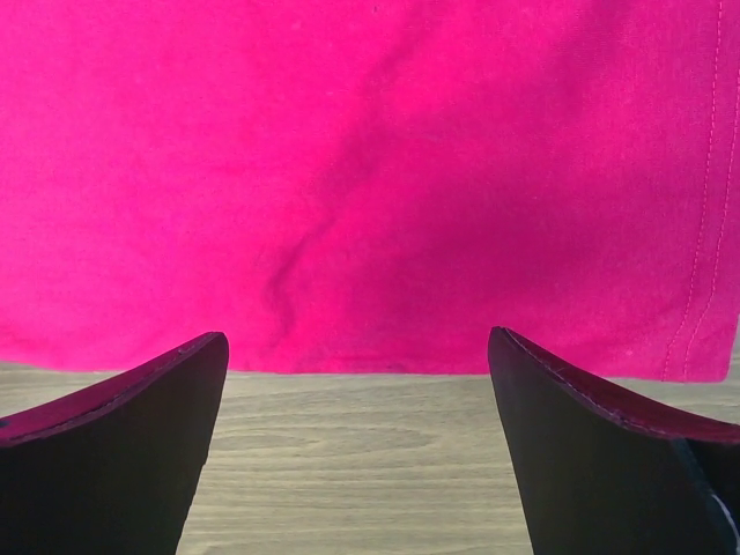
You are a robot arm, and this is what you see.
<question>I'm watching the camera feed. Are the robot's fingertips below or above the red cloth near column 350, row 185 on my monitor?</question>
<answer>below</answer>
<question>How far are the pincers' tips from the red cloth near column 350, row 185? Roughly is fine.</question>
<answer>7 centimetres</answer>
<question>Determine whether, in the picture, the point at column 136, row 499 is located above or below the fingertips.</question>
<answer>below</answer>
